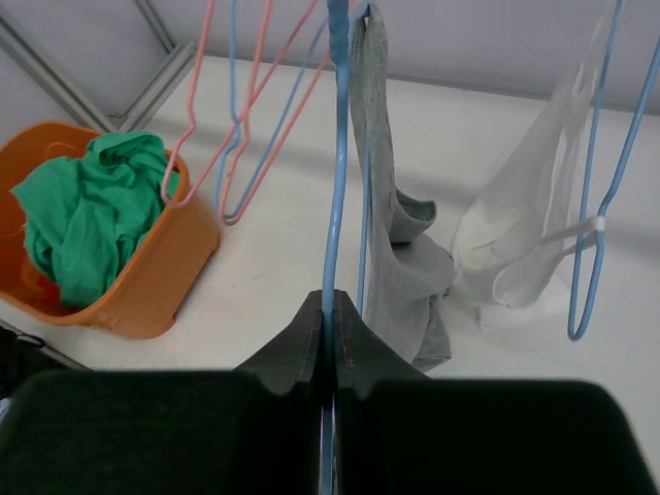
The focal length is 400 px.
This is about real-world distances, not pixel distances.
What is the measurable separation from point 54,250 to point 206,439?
635 millimetres

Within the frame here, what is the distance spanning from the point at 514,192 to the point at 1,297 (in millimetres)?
686

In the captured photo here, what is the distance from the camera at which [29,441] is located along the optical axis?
0.101ft

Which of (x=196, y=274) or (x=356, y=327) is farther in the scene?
(x=196, y=274)

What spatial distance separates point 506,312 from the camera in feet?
1.747

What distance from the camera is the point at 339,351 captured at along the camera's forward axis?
8.9cm

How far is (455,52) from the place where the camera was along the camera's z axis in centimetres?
71.8

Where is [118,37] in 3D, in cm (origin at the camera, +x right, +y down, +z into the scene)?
(-48.1, -48.5, 89.8)

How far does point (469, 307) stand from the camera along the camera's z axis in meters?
0.557

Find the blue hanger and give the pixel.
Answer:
[340, 155]

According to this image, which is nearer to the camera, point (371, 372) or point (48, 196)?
point (371, 372)

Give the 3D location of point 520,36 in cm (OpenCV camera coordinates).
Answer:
(30.8, -35.2, 64.8)

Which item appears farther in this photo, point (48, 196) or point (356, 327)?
point (48, 196)

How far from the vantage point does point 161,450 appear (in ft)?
0.099

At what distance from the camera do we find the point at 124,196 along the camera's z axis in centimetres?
58.0

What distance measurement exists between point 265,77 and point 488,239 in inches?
22.73

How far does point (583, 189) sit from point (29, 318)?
0.936 metres

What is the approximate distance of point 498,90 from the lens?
2.427 ft
